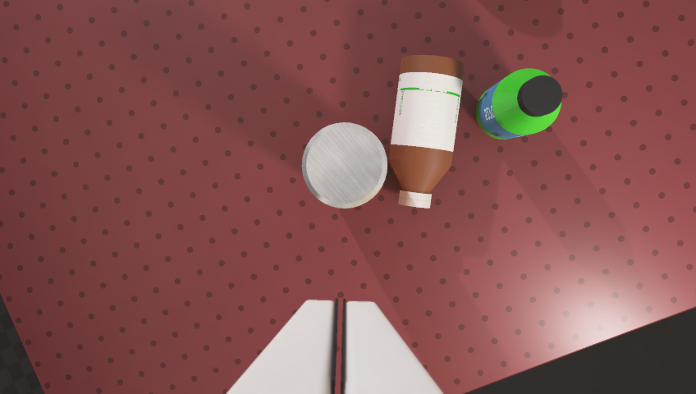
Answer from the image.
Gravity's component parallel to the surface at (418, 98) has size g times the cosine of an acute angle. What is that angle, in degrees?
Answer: approximately 68°
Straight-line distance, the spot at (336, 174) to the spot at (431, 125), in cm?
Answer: approximately 11 centimeters
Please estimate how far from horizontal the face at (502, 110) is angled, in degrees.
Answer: approximately 58°
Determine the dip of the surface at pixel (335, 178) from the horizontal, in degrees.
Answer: approximately 0°
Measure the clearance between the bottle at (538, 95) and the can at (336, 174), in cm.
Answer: approximately 10 centimeters
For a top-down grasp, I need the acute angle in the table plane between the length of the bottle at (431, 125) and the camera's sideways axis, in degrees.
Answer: approximately 83°
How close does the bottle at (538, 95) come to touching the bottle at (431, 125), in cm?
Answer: approximately 2 centimeters
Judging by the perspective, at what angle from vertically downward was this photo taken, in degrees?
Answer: approximately 5°
